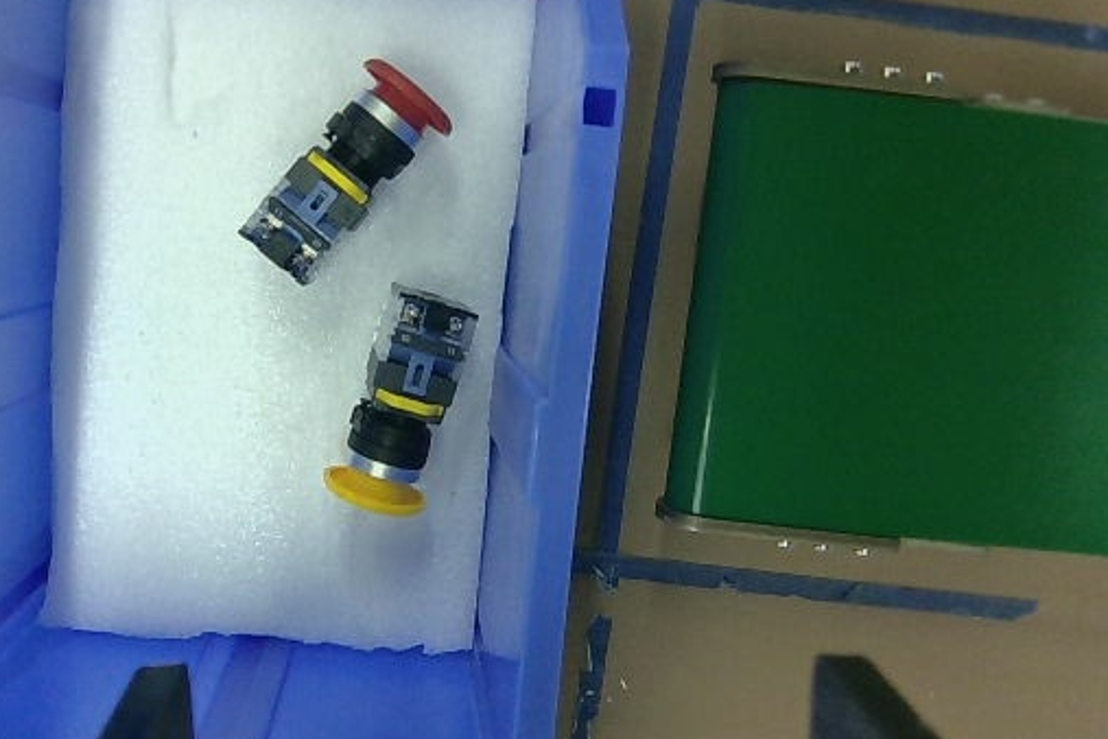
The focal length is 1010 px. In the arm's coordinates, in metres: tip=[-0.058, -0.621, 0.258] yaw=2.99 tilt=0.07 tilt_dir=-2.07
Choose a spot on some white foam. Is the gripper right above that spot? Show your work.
White foam: at (206, 372)
Where the gripper would land: (437, 444)
Offset right in the image ≈ -0.087 m
Offset up in the image ≈ 0.029 m
Image right, in the arm's axes = (cos(yaw), sin(yaw)) = (cos(2.99), sin(2.99)) = (-0.989, 0.151)
Image up, in the arm's axes = (-sin(yaw), cos(yaw)) = (-0.151, -0.989)
Move = offset right · image right + offset up · image up = -0.087 · (-0.989, 0.151) + 0.029 · (-0.151, -0.989) = (0.082, -0.042) m
Target = tip + move = (-0.058, -0.621) + (0.082, -0.042) = (0.024, -0.663) m
Distance to move = √(0.082² + (-0.042)²) = 0.092 m
Lined up (within 0.02 m)? 0.092 ≥ 0.02, so no
